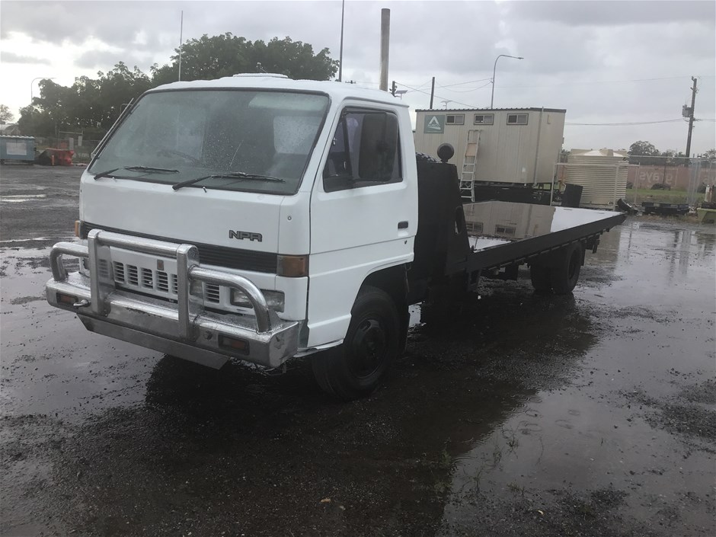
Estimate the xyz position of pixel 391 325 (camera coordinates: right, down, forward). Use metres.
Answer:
(0.27, 0.45, 4.87)

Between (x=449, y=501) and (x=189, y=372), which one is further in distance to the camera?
(x=189, y=372)

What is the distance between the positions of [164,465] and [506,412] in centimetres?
260

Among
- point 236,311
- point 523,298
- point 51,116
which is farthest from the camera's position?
point 51,116

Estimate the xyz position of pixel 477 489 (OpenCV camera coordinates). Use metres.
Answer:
(0.72, 1.33, 3.70)

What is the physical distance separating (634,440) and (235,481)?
113 inches

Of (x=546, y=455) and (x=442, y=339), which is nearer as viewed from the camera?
(x=546, y=455)

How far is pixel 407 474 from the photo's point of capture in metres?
3.82

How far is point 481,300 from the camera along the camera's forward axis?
8562 millimetres

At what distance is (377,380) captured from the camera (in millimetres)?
4895

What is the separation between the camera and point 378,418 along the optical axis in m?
4.55

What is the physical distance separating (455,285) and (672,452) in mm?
2312

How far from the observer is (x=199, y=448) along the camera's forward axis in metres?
3.99

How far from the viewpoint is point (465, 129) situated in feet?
65.2

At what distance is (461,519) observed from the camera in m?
3.39

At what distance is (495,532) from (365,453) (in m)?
1.04

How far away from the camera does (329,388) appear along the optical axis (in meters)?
4.58

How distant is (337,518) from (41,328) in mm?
4280

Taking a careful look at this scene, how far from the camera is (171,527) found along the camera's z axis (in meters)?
3.17

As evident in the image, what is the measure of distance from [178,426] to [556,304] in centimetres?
580

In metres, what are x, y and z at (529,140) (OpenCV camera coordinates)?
(5.20, -3.89, 18.61)

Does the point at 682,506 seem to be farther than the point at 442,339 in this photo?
No

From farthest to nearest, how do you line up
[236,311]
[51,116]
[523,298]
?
[51,116] > [523,298] > [236,311]
